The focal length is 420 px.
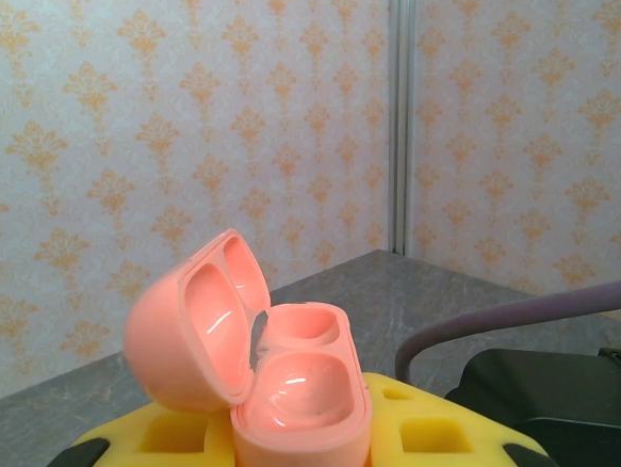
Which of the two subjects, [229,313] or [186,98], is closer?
[229,313]

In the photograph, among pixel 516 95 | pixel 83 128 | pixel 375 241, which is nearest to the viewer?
pixel 83 128

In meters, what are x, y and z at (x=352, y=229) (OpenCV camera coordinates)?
(0.083, -0.007, 0.846)

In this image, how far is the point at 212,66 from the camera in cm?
58.5

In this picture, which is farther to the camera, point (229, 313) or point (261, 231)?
point (261, 231)

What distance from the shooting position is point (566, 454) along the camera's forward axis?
4.59 inches

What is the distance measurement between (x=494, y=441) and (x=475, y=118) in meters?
0.768

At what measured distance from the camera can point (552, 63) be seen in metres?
0.640

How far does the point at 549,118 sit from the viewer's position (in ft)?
2.162

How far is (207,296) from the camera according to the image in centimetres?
7.5

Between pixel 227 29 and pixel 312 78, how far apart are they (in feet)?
0.557

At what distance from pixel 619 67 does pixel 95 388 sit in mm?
803

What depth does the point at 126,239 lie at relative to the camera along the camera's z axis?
1.812 ft

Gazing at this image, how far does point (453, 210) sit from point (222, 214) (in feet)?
1.481

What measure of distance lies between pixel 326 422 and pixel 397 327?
0.560 meters

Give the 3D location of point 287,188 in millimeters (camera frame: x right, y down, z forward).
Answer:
(-40, -77, 716)

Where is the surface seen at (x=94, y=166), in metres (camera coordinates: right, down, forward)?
(-0.267, -0.082, 0.510)

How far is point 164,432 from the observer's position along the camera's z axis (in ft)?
0.225

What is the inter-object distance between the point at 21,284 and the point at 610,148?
803mm

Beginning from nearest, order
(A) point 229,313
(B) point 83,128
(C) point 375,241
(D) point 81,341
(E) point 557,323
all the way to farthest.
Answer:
(A) point 229,313 < (B) point 83,128 < (D) point 81,341 < (E) point 557,323 < (C) point 375,241

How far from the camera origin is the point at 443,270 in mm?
783

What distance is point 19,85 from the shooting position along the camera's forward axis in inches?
17.51

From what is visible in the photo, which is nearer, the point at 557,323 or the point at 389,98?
the point at 557,323
